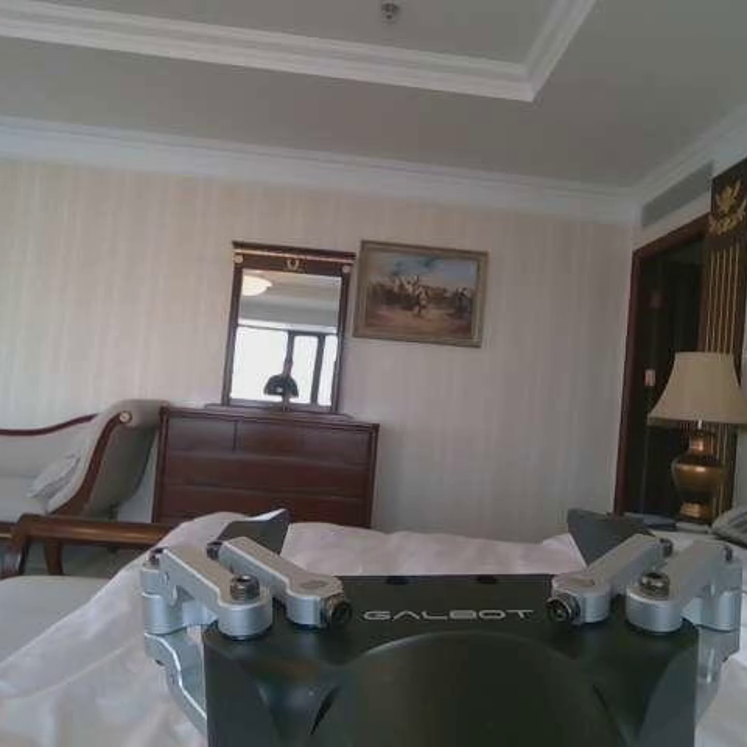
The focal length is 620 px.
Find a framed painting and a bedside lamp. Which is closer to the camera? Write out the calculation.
Framed painting: at (419, 294), depth ≈ 380.2 cm
Bedside lamp: at (702, 392), depth ≈ 252.4 cm
Comparison: 252.4 < 380.2
Closer to the camera: bedside lamp
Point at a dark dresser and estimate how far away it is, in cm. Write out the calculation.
Position in the image: (246, 459)
Edge pixels: (157, 465), (375, 469)
Size in the image = √((375 - 157)² + (469 - 465)²) = 218 px
True size ≈ 113.7 cm
Depth = focal length · true size / size in the image = 620 · 113.7 / 218 = 323.4 cm
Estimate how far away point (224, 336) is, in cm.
369.2
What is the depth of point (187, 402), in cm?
366.2
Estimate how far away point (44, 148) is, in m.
3.619
